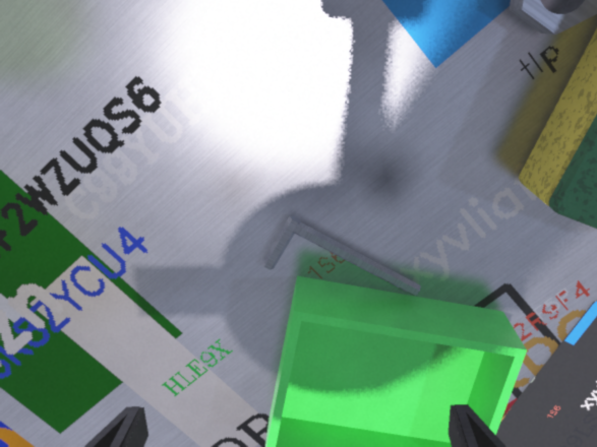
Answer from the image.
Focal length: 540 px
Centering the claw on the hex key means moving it 1.1cm to the right and 0.8cm up.
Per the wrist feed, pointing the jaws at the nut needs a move up.
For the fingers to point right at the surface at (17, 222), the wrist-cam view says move up.
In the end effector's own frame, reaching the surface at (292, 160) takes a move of 0.6cm to the left, 4.4cm up and 9.1cm forward.
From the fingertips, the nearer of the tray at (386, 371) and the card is the tray.
